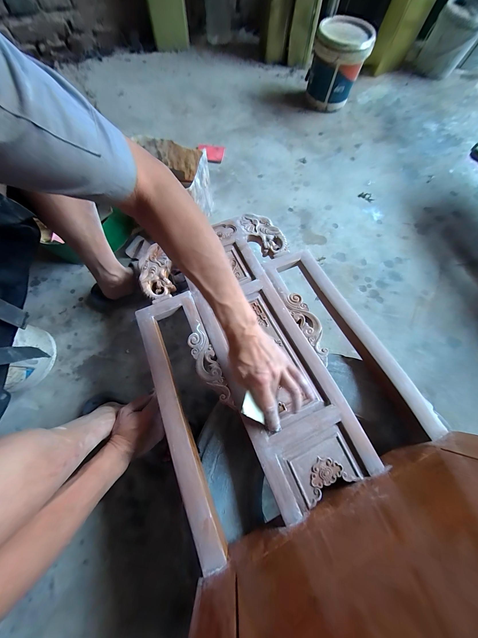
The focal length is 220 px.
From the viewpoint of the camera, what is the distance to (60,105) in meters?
0.176

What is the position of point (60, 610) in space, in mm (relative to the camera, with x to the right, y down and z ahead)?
(-350, 571, 423)

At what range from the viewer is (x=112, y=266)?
0.518 meters

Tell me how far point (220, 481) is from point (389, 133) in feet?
4.275

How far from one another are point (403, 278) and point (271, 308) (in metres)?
0.490

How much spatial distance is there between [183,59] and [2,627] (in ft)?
6.360

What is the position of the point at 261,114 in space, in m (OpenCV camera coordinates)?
(0.094, -0.853, 0.900)

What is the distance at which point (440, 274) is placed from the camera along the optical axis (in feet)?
2.169

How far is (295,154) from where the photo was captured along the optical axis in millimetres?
823

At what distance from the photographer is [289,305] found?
18.26 inches

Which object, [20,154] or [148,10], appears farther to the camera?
[148,10]

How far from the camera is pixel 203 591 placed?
26.7 cm

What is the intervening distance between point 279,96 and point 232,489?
1.395 metres

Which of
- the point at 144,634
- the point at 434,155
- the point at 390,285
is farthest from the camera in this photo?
the point at 434,155

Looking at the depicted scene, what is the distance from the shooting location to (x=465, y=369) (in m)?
0.584

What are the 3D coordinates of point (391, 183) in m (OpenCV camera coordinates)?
(0.562, -0.498, 0.794)

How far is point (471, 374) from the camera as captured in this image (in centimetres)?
58.0

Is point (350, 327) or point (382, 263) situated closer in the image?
point (350, 327)

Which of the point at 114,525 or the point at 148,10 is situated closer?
the point at 114,525

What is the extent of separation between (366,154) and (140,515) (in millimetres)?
1318

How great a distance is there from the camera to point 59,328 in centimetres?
60.0

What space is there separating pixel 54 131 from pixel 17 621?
0.817 metres

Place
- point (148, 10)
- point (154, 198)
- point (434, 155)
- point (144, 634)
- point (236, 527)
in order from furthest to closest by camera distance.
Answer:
point (148, 10), point (434, 155), point (144, 634), point (236, 527), point (154, 198)
